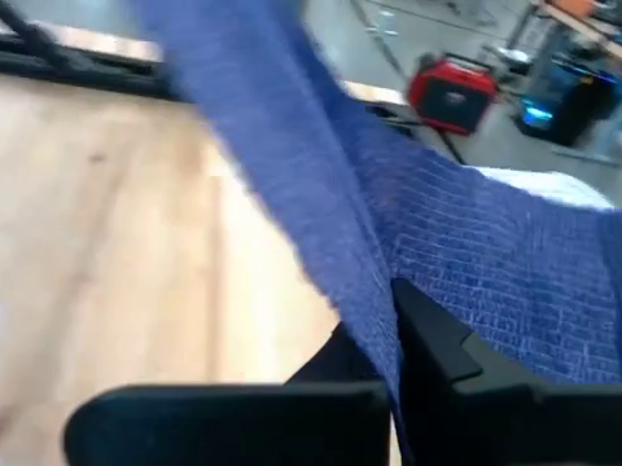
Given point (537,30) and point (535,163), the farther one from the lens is point (537,30).
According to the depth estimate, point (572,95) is 2.9 m from the camera.
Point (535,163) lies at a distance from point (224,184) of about 2.8 m.
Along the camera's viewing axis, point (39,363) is 0.3 m out.
